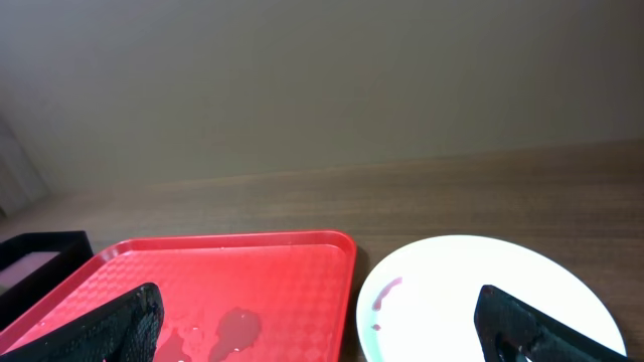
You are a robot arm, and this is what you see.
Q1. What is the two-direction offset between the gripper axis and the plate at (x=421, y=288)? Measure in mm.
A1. 98 millimeters to the right / 157 millimeters down

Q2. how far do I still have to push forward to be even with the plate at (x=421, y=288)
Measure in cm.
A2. 17.4 centimeters

